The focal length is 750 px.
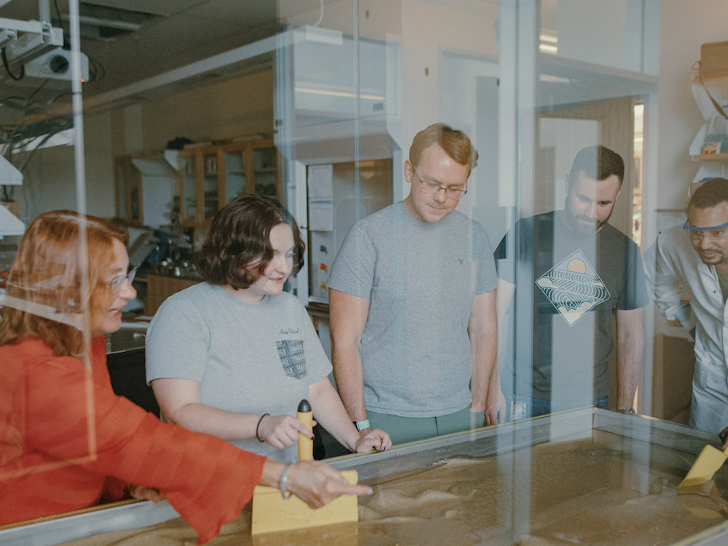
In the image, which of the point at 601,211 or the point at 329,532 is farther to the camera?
the point at 601,211

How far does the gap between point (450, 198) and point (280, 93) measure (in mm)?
3010

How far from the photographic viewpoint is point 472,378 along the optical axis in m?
2.18

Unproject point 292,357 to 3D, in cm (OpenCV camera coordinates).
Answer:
(-15, 18, 158)

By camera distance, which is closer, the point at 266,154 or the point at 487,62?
the point at 487,62

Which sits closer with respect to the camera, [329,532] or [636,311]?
[329,532]

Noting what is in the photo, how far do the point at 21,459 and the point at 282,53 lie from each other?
3.71 m

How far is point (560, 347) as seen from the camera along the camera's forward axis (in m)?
2.48

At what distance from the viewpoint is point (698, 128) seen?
120 inches

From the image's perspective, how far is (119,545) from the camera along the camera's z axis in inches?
43.9

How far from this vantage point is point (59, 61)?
259 cm

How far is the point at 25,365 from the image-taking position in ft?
4.00

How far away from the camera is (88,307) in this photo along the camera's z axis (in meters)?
1.32

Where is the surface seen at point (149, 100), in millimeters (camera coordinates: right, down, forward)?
(-1415, -1144, 5170)

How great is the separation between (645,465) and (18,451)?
3.77 ft

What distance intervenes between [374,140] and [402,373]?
190 centimetres

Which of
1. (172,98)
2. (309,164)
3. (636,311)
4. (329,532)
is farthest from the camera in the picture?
(172,98)

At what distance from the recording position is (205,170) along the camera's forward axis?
17.0 feet

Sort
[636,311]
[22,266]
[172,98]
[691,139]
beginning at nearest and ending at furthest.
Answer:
[22,266] → [636,311] → [691,139] → [172,98]

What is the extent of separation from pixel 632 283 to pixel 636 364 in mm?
259

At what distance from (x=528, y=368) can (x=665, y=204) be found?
42.2 inches

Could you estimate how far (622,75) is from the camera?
3267 mm

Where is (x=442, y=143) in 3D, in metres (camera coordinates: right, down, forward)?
(0.22, -0.36, 2.08)
